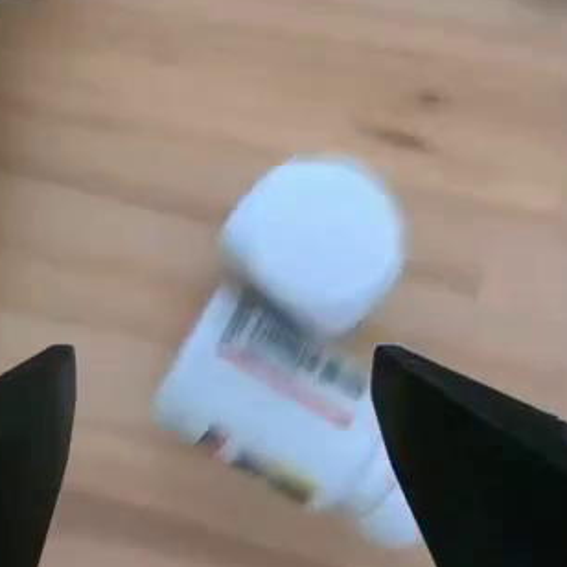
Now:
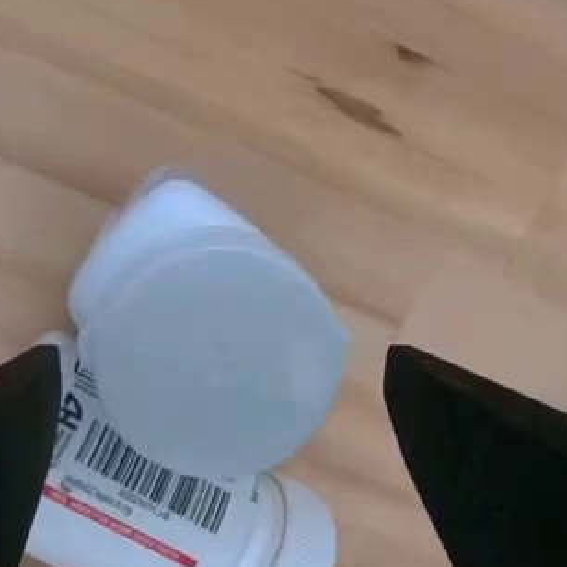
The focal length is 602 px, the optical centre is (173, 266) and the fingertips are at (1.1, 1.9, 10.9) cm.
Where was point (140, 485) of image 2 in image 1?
[296, 358]
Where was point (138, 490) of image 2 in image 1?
[298, 361]
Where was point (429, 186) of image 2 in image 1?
[468, 182]
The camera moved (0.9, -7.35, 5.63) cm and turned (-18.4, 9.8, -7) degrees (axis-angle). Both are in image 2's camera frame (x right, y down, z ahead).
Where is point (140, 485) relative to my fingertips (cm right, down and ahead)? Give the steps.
Same point in image 1: (296, 358)
Lens distortion: small
Without the rotation = (296, 358) rotated by (18.4, -9.8, 7) degrees = (191, 171)
Parallax in y = 171 - 485 = -314 px
Pixels from centre = 171 - 266 = -95 px
Depth = (focal length * move down - pixels from centre * move ahead) / parallax = (602 * (-7.35) - (-95) * 5.63) / (-314) = (-4424.7 - (-534.85)) / (-314) = -3889.85 / (-314) = 12.4 cm
Right of the camera = (x - centre x) * depth / focal length = (140 - 173) * 12.4 / 602 = -0.7 cm
Down from the camera = (y - centre y) * depth / focal length = (485 - 266) * 12.4 / 602 = 4.5 cm
Offset = (right, down, depth) - fingertips = (-0.7, 4.5, 12.4) - (1.1, 1.9, 10.9) = (-1.8, 2.6, 1.5) cm
Would closing now pinch that exact spot? no
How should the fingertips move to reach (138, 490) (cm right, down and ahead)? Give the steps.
Same point in image 1: (298, 361)
Lens distortion: small
Without the rotation = (298, 361) rotated by (18.4, -9.8, 7) degrees = (192, 174)
Parallax in y = 174 - 490 = -316 px
Pixels from centre = 174 - 266 = -92 px
Depth = (focal length * move down - pixels from centre * move ahead) / parallax = (602 * (-7.35) - (-92) * 5.63) / (-316) = (-4424.7 - (-517.96)) / (-316) = -3906.74 / (-316) = 12.4 cm
Right of the camera = (x - centre x) * depth / focal length = (138 - 173) * 12.4 / 602 = -0.7 cm
Down from the camera = (y - centre y) * depth / focal length = (490 - 266) * 12.4 / 602 = 4.6 cm
Offset = (right, down, depth) - fingertips = (-0.7, 4.6, 12.4) - (1.1, 1.9, 10.9) = (-1.8, 2.7, 1.5) cm
Would closing now pinch that exact spot? no
